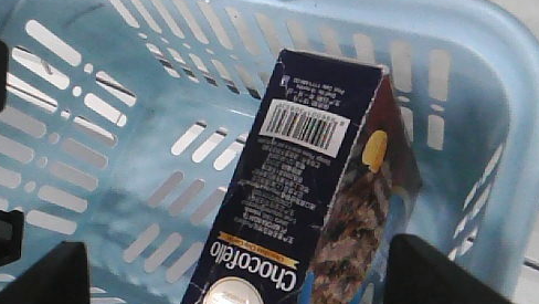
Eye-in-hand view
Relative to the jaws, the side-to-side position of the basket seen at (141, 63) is 6.1 cm to the left.
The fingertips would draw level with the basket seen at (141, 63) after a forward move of 27.0 cm.
